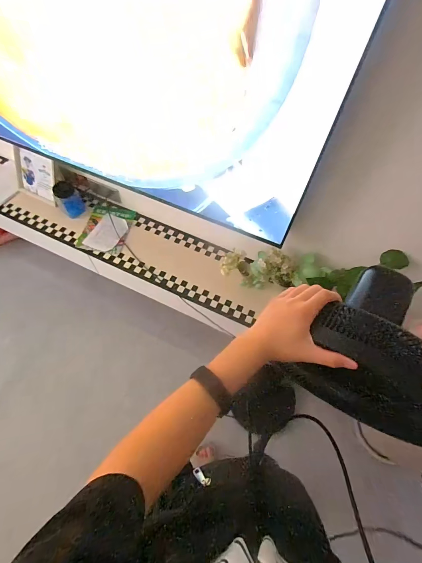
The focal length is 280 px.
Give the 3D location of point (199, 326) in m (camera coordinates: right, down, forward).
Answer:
(-0.076, 0.300, 1.865)

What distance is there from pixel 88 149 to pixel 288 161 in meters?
0.772

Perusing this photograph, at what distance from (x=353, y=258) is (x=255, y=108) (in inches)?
27.36

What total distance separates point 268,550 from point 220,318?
0.897m

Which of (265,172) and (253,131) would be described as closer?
(253,131)

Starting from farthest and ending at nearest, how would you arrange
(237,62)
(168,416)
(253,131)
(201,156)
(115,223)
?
(115,223) > (201,156) > (253,131) > (237,62) > (168,416)

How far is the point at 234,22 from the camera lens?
54.9 cm

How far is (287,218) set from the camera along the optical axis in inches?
34.88

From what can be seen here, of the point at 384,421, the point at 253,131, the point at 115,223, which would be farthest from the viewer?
the point at 115,223

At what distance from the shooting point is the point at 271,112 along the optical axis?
0.656 meters

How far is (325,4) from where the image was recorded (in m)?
0.477

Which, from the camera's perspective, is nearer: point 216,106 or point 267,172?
point 216,106

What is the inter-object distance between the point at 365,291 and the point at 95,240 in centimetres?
116.9

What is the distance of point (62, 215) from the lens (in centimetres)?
139.8

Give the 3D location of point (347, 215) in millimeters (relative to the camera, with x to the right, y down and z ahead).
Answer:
(513, -247, 1049)

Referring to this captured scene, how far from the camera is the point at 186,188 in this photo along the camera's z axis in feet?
3.284

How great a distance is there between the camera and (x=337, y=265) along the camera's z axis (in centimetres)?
112.9

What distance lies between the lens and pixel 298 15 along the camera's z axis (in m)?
0.500

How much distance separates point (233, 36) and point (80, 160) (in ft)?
2.626

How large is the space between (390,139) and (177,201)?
0.727 m

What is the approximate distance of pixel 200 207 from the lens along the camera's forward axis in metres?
1.039

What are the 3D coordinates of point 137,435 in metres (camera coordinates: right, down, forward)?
(-0.085, 0.178, 0.323)
